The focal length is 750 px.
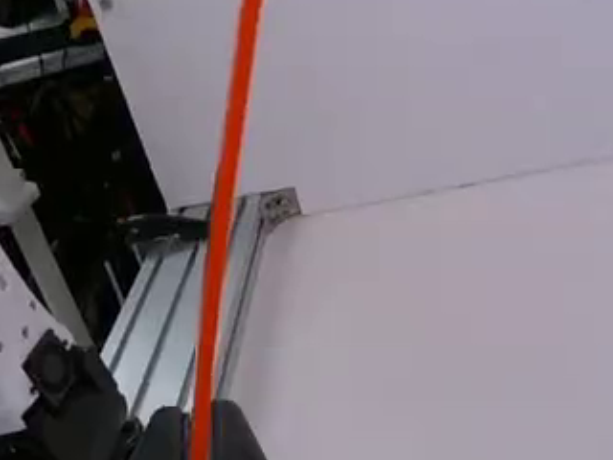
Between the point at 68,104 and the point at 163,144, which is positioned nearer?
the point at 163,144

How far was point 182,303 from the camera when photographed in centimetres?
72.1

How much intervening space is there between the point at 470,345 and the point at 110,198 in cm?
141.8

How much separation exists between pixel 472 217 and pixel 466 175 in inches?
2.68

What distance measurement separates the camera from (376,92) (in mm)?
799

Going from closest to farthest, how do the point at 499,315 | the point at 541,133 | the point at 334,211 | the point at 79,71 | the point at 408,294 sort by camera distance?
the point at 499,315, the point at 408,294, the point at 541,133, the point at 334,211, the point at 79,71

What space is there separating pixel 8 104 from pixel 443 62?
1.349m

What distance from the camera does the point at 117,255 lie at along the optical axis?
1.889m

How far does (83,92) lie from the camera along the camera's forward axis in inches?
70.22

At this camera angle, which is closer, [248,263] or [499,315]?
[499,315]

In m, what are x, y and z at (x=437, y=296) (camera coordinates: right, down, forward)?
(0.114, 0.057, 0.697)

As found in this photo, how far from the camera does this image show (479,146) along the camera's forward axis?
821 mm

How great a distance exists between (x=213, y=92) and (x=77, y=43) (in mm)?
1028

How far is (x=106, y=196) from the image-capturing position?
188.8cm

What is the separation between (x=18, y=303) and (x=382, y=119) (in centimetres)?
51.6

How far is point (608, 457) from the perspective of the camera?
0.518 meters

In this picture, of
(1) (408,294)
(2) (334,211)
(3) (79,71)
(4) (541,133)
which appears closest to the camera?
(1) (408,294)

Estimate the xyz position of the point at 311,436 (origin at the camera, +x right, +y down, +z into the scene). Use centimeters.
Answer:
(0.2, 15.5, 58.7)

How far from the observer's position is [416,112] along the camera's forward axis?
31.75 inches

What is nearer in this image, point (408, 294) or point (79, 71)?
point (408, 294)

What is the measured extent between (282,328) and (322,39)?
0.297 meters

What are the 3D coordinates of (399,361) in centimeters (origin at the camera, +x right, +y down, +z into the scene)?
(7.3, 10.5, 63.6)

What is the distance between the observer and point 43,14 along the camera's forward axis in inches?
69.09
